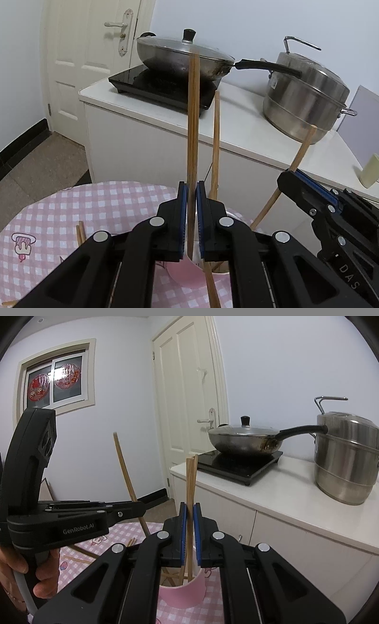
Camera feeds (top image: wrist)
**Question:** Can you tell me which is farther away, the spot at pixel (217, 207) or the spot at pixel (180, 249)? Answer in a sentence.
**Answer:** Measured from the camera, the farther of the spot at pixel (217, 207) and the spot at pixel (180, 249) is the spot at pixel (217, 207).

**Question:** Quick one: depth of the pink cup at (187, 276)? Answer in a sentence.
**Answer:** Looking through the camera, the pink cup at (187, 276) is about 0.168 m away.

**Question:** distance from camera to the checkered table at (95, 209)? Answer in a sentence.
**Answer:** The z-distance from the camera to the checkered table at (95, 209) is 0.265 m.

